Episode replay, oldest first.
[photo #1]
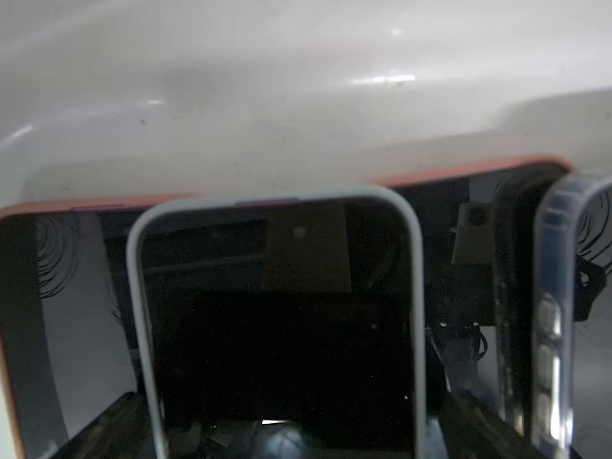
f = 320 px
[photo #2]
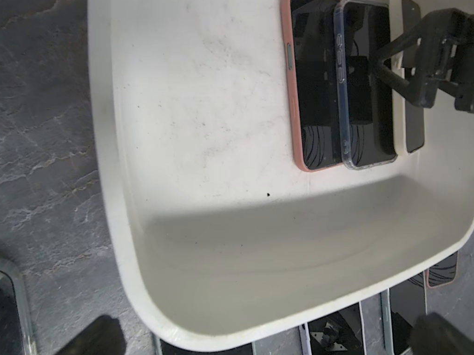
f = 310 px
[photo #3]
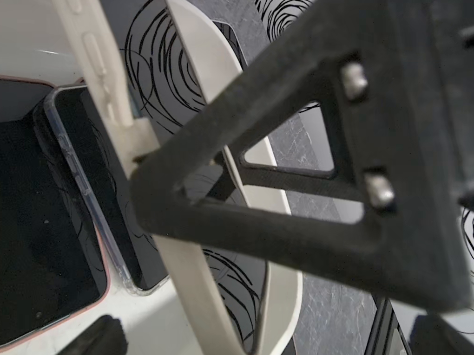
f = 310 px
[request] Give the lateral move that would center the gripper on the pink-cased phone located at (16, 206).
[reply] 14.8 cm left.
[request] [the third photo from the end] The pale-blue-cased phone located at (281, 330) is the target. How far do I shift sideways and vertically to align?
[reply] 0.3 cm left / 3.0 cm up.
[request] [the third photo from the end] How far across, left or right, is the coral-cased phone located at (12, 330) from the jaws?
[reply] 8.2 cm left.
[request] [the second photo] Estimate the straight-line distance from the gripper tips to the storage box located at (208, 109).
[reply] 16.9 cm.
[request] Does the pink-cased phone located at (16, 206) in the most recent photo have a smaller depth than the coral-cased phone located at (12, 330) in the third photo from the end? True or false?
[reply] False.
